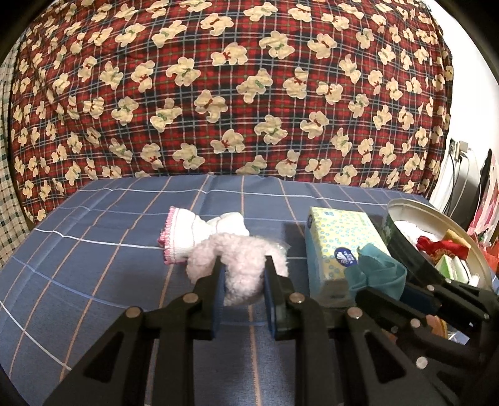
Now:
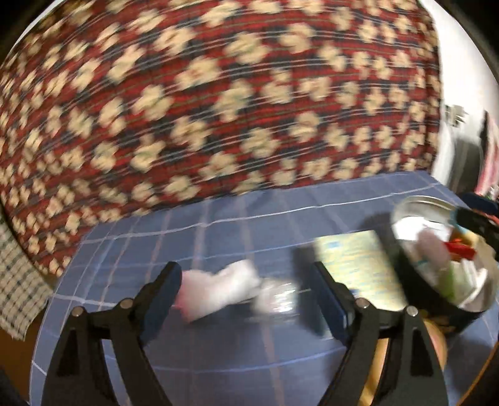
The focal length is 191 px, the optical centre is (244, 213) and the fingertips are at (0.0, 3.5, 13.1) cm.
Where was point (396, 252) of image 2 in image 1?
[389, 233]
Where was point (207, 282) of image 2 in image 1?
[196, 222]
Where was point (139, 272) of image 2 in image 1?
[129, 218]
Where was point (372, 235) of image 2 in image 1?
[366, 216]
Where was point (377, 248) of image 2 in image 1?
[370, 225]
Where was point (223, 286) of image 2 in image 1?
[211, 227]
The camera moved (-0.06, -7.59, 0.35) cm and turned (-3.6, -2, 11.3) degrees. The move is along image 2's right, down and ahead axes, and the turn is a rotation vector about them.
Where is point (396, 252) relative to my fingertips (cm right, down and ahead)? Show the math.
In image 1: (389, 233)
Lens distortion: too large to triangulate
Depth by eye ≈ 18.7 cm
Right of the camera ≈ 19.9 cm
Down from the camera ≈ 5.1 cm
Offset = (right, down, depth) - fingertips = (19.9, 5.1, 18.7) - (0.0, 3.5, 13.1) = (19.9, 1.6, 5.6) cm
If I closed now, would that point be between the fingertips? no
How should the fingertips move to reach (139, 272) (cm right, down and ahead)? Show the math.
In image 1: (129, 218)
Lens distortion: too large to triangulate
Depth by eye ≈ 29.2 cm
Right of the camera ≈ -18.7 cm
Down from the camera ≈ 10.4 cm
Offset = (right, down, depth) - fingertips = (-18.7, 10.4, 29.2) - (0.0, 3.5, 13.1) = (-18.7, 6.9, 16.1) cm
If I closed now, would that point be between the fingertips? no
